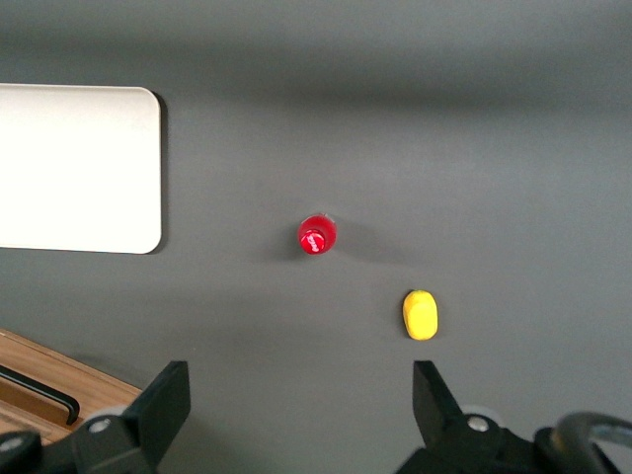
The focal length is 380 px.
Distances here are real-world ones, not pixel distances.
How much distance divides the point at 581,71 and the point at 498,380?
50.7cm

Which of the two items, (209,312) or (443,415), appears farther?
(209,312)

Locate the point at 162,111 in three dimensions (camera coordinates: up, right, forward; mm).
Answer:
(202, -253, 604)

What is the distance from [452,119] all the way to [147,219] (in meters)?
0.52

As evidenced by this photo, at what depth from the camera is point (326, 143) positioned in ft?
1.97

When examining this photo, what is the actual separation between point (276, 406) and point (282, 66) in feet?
1.84

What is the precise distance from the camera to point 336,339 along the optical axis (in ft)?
2.09

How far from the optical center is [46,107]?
611 mm

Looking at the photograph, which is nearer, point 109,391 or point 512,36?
point 512,36

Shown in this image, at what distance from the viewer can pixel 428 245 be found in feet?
2.01

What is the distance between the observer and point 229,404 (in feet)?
2.15

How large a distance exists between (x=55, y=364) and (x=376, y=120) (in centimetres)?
66.3

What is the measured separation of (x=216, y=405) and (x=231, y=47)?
59.4cm

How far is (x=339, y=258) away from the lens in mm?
620

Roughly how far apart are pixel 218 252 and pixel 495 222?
1.474 ft

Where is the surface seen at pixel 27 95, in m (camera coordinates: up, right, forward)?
(0.230, -0.475, 0.610)

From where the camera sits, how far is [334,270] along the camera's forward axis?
623 millimetres

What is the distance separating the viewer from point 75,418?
534 millimetres

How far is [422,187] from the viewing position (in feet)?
1.98

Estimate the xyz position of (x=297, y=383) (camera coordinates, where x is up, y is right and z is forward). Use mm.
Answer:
(-250, -39, 648)

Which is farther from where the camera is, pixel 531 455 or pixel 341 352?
pixel 341 352

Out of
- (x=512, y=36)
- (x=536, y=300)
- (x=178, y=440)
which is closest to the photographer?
(x=512, y=36)

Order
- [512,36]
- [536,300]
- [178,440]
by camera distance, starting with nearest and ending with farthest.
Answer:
1. [512,36]
2. [536,300]
3. [178,440]
